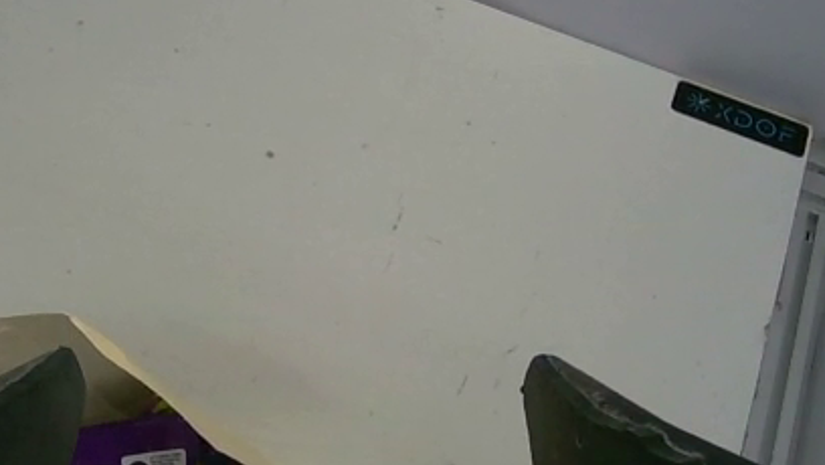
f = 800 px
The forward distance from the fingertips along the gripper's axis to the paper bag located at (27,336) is 3.0 in.
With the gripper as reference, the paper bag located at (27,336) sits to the left.
